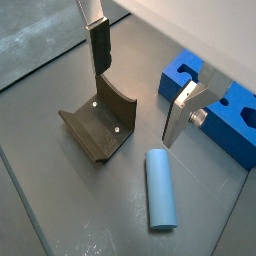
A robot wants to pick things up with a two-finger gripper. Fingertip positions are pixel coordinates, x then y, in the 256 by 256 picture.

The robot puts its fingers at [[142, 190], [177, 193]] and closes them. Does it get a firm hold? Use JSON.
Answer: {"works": true}

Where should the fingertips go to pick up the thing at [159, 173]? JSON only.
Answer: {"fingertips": [[141, 189], [176, 188]]}

